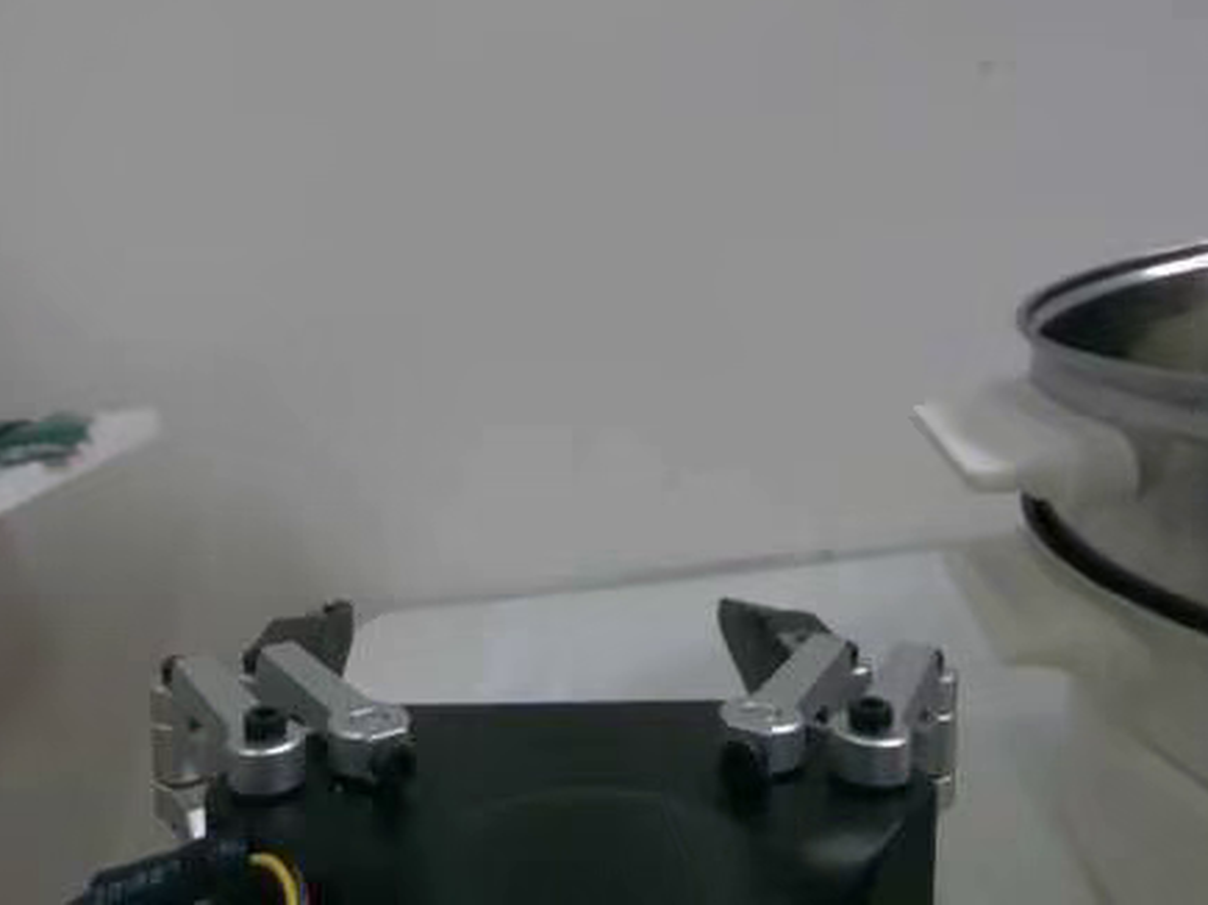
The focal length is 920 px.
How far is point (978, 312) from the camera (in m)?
0.624
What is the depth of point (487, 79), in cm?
64.1
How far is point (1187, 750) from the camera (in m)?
0.267
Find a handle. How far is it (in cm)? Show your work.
Location: (1023, 445)
Endpoints: (916, 418), (1137, 461)
Apparent size = sqrt((1137 - 916)^2 + (461 - 418)^2) = 225 px
Actual size ≈ 7.5 cm
Depth = focal length * actual size / apparent size = 920 * 7.5 / 225 = 30.7 cm
